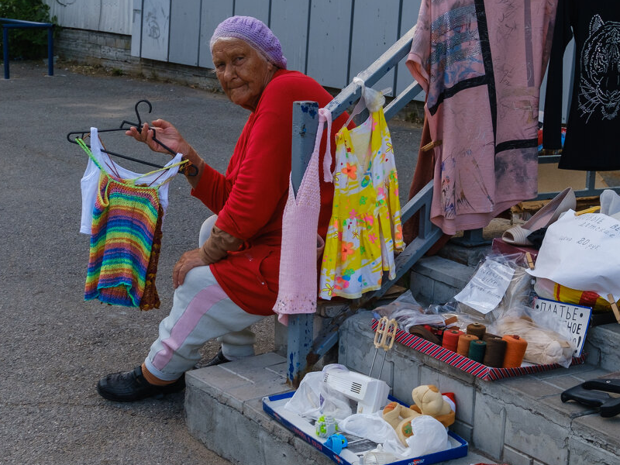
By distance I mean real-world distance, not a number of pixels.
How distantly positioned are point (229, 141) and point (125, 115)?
82.7 inches

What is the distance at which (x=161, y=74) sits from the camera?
14528 mm

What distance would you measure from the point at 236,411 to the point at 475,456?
971 millimetres

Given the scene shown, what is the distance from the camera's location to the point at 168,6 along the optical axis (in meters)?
14.0

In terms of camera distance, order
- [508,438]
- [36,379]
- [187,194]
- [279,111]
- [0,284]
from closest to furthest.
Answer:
[508,438] → [279,111] → [36,379] → [0,284] → [187,194]

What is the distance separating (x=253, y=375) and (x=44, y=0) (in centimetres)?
1450

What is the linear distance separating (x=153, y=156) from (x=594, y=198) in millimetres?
5427

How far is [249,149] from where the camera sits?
369 centimetres

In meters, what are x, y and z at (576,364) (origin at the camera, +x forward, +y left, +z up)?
(3.33, -0.98, -0.49)

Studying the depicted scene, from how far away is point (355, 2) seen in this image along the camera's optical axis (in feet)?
36.0

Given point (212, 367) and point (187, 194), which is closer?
point (212, 367)

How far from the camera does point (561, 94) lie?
13.8 feet

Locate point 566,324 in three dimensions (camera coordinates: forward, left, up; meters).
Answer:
(3.39, -0.96, -0.34)

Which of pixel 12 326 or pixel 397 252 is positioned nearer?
pixel 397 252

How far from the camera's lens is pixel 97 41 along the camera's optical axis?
1576 cm

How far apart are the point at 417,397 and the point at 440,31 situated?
1606 millimetres

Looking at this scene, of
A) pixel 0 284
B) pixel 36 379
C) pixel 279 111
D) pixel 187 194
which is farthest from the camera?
pixel 187 194

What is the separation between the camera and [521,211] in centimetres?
453

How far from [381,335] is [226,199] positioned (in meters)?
1.02

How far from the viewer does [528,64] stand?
405cm

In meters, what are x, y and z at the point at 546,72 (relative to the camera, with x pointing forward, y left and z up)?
(4.58, -1.19, 0.81)

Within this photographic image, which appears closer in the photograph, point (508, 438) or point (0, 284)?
point (508, 438)

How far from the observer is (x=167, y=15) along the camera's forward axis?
14.1m
